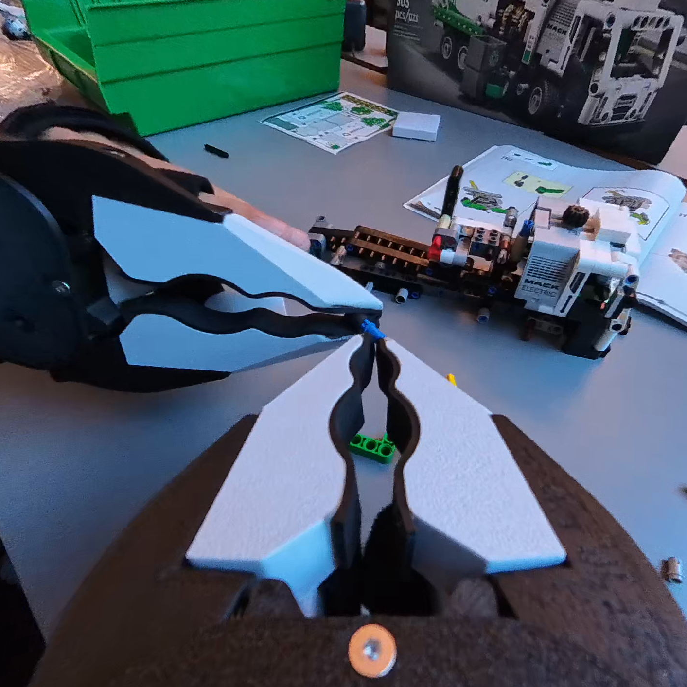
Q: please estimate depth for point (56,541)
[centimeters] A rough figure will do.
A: 17 cm
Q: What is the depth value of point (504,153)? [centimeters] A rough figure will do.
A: 43 cm
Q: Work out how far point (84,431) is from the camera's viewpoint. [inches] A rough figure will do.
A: 8 in
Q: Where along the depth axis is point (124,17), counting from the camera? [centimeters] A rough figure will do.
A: 38 cm
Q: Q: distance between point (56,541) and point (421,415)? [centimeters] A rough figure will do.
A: 17 cm
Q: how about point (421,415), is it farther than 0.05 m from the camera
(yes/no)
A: Yes
